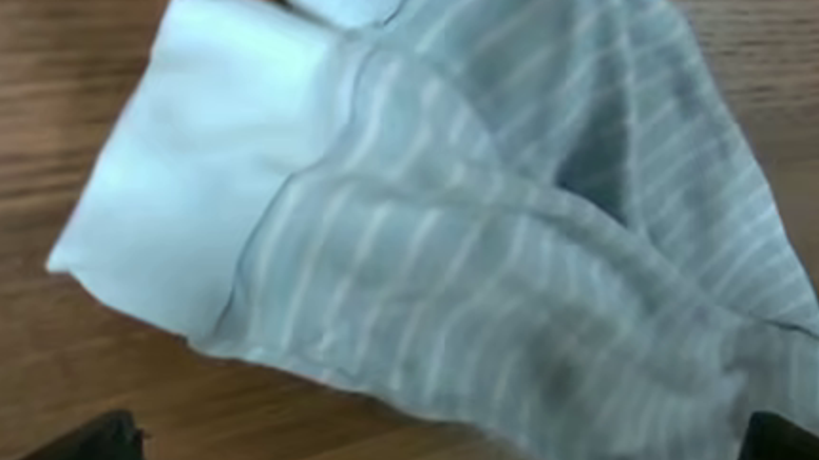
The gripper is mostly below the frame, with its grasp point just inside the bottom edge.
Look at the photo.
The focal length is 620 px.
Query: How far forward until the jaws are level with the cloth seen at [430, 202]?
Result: ~0.060 meters
